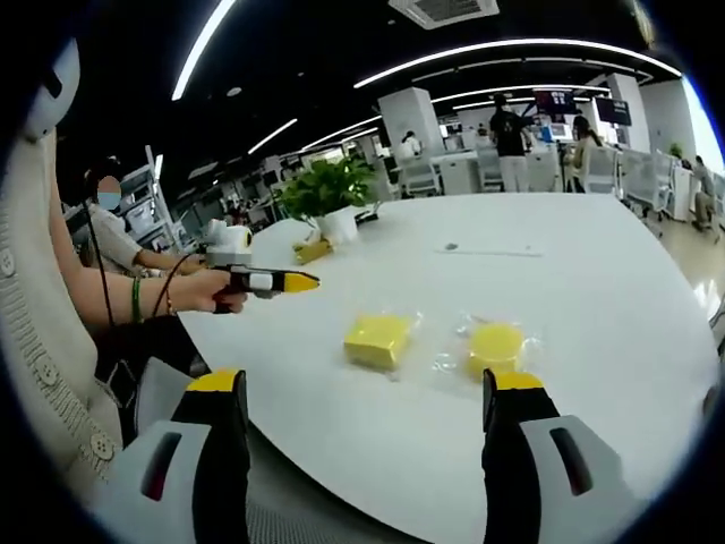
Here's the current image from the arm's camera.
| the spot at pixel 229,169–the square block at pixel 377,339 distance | 252 inches |
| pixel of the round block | 496,343 |
